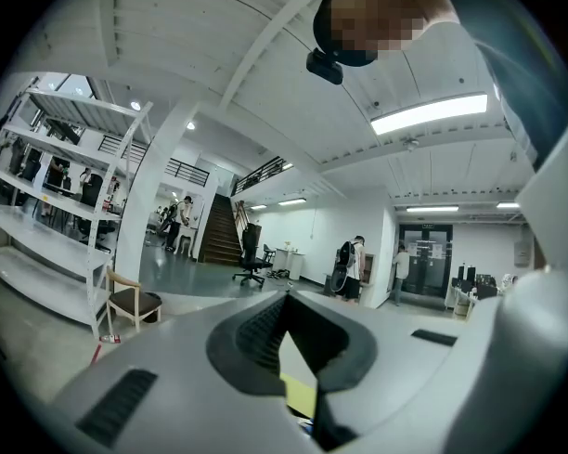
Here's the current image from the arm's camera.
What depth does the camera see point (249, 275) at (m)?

Approx. 2.505 m.

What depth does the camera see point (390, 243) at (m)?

Approx. 2.933 m.

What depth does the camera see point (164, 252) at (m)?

Approx. 2.546 m.

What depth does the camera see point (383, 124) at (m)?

Approx. 0.953 m.

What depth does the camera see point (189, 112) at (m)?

Approx. 1.146 m.

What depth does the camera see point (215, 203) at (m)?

Approx. 3.992 m.

